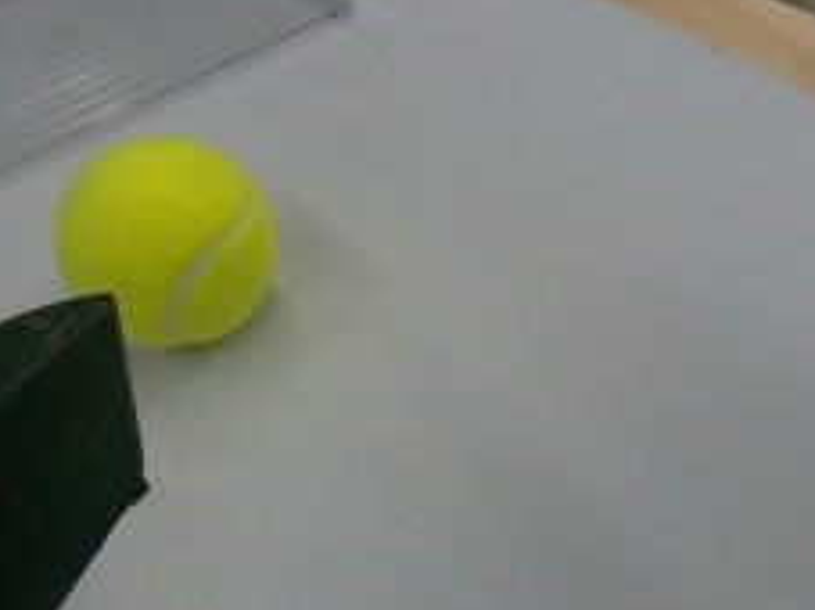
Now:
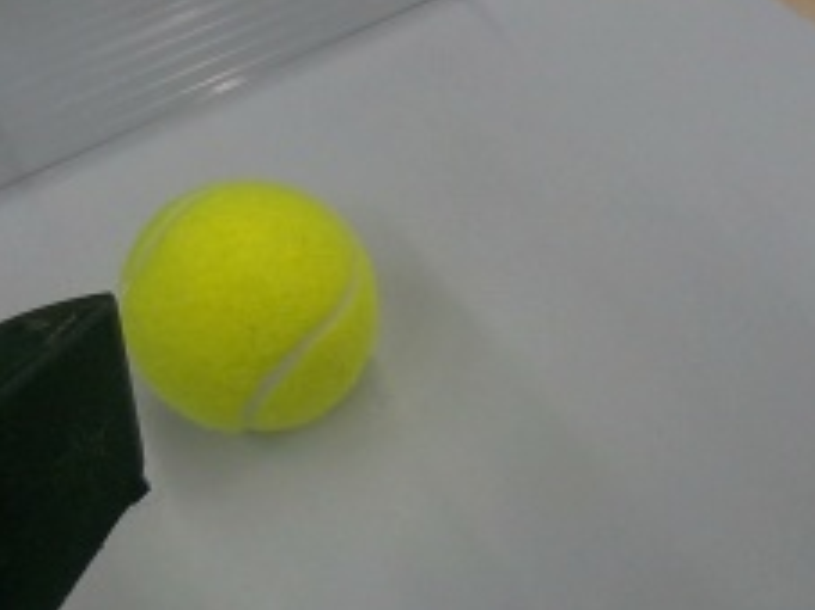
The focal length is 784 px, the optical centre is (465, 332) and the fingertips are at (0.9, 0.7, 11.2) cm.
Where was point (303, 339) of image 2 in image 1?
[210, 244]
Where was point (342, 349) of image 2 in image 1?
[246, 260]
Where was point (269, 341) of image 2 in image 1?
[181, 246]
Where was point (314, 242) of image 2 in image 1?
[214, 170]
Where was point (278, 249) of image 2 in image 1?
[183, 174]
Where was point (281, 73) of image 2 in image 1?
[186, 91]
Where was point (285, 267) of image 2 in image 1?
[190, 188]
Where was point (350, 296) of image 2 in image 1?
[248, 213]
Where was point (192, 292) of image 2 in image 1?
[112, 212]
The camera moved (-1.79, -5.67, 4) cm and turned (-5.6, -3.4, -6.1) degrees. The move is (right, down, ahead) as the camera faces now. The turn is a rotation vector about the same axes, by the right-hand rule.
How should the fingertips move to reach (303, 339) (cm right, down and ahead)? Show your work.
Match in image 1: (210, 244)
Lens distortion: small
With the camera's turn undone = (210, 244) rotated by (5.6, 3.4, 6.1) degrees = (271, 143)
Parallax in y = 143 - 339 = -196 px
Pixels from centre = 143 - 332 = -189 px
Depth = (focal length * move down - pixels from centre * move ahead) / parallax = (784 * (-5.67) - (-189) * 4) / (-196) = (-4445.28 - (-756)) / (-196) = -3689.28 / (-196) = 18.8 cm
Right of the camera = (x - centre x) * depth / focal length = (303 - 465) * 18.8 / 784 = -3.9 cm
Down from the camera = (y - centre y) * depth / focal length = (339 - 332) * 18.8 / 784 = 0.2 cm
From the fingertips = (right, down, depth) - fingertips = (-3.9, 0.2, 18.8) - (0.9, 0.7, 11.2) = (-4.8, -0.5, 7.6) cm
Would the fingertips close on that exact spot? no
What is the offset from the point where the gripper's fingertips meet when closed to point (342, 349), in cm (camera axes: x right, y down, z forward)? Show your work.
Match in image 1: (246, 260)
Lens distortion: small
With the camera's turn undone = (246, 260) rotated by (5.6, 3.4, 6.1) degrees = (305, 163)
Parallax in y = 163 - 349 = -186 px
Pixels from centre = 163 - 332 = -169 px
Depth = (focal length * move down - pixels from centre * move ahead) / parallax = (784 * (-5.67) - (-169) * 4) / (-186) = (-4445.28 - (-676)) / (-186) = -3769.28 / (-186) = 20.3 cm
Right of the camera = (x - centre x) * depth / focal length = (342 - 465) * 20.3 / 784 = -3.2 cm
Down from the camera = (y - centre y) * depth / focal length = (349 - 332) * 20.3 / 784 = 0.4 cm
From the fingertips = (right, down, depth) - fingertips = (-3.2, 0.4, 20.3) - (0.9, 0.7, 11.2) = (-4.1, -0.3, 9.1) cm
Would the fingertips close on that exact spot? no
